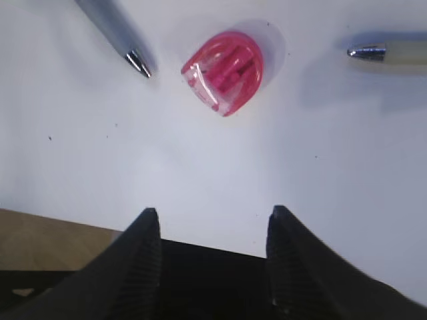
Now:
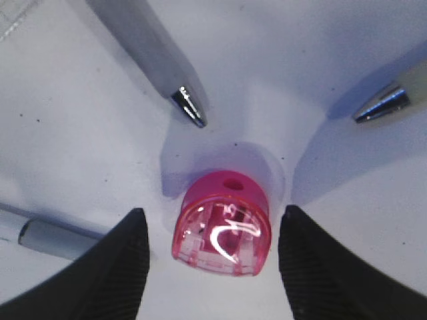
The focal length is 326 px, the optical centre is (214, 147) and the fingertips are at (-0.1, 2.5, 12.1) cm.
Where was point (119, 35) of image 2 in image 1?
out of view
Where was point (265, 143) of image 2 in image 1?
[286, 36]
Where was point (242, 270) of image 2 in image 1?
[218, 108]
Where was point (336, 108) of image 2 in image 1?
[341, 41]
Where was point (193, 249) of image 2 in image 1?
[195, 77]
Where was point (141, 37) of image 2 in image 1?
out of view
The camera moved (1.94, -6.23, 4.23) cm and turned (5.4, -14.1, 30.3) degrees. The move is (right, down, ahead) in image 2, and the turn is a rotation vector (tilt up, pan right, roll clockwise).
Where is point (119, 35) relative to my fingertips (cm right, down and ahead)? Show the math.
Match in image 1: out of view, so can't triangulate
Estimated depth ≈ 10.4 cm
Right of the camera = (x − centre x) × depth / focal length = (119 − 214) × 10.4 / 326 = -3.0 cm
Down from the camera = (y − centre y) × depth / focal length = (35 − 147) × 10.4 / 326 = -3.6 cm
From the fingertips = (right, down, depth) − fingertips = (-3.0, -3.6, 10.4) − (-0.1, 2.5, 12.1) = (-2.9, -6.1, -1.7) cm
Is that point where the fingertips would close? no
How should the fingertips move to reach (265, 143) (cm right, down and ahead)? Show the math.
Match in image 1: (286, 36)
Lens distortion: small
Corrected for the turn = (286, 36) rotated by (-5.4, 14.1, -30.3) degrees = (306, 20)
Parallax in y = 20 − 143 = -123 px
Pixels from centre = 20 − 147 = -127 px
Depth = (focal length × move down − pixels from centre × move ahead) / parallax = (326 × (-6.23) − (-127) × 4.23) / (-123) = (-2030.98 − (-537.21)) / (-123) = -1493.77 / (-123) = 12.1 cm
Right of the camera = (x − centre x) × depth / focal length = (265 − 214) × 12.1 / 326 = 1.9 cm
Down from the camera = (y − centre y) × depth / focal length = (143 − 147) × 12.1 / 326 = -0.1 cm
From the fingertips = (right, down, depth) − fingertips = (1.9, -0.1, 12.1) − (-0.1, 2.5, 12.1) = (2.0, -2.6, 0.0) cm
Is that point where the fingertips would close? no
